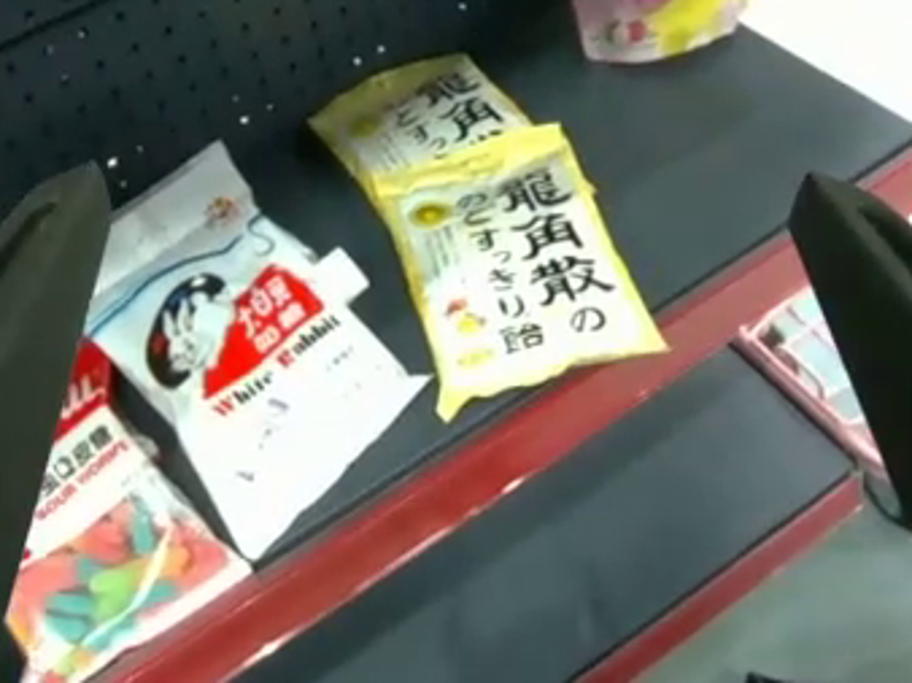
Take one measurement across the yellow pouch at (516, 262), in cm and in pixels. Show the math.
Real size ≈ 12.2 cm
Opposite edges: (414, 296), (604, 234)
Size in the image = sqrt((604 - 414)^2 + (296 - 234)^2) = 200 px
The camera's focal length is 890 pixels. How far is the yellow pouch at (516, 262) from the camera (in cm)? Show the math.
Depth = focal length * real size / size in the image = 890 * 12.2 / 200 = 54.3 cm
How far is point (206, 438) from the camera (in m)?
0.491
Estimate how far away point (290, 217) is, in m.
0.626
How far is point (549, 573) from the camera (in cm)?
82.7
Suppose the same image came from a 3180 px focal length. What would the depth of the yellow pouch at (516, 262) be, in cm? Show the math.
Depth = focal length * real size / size in the image = 3180 * 12.2 / 200 = 194.0 cm
